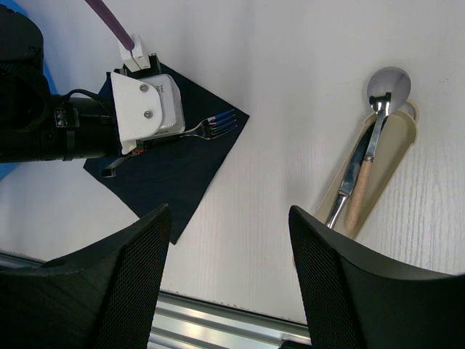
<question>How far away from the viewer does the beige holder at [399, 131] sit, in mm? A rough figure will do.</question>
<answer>280</answer>
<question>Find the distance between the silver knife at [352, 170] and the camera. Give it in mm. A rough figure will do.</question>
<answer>291</answer>
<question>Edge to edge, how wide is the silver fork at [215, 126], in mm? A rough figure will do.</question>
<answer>26</answer>
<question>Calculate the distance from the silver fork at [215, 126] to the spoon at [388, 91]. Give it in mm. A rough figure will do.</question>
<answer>192</answer>
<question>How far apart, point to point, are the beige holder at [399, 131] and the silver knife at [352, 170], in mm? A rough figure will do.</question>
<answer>59</answer>
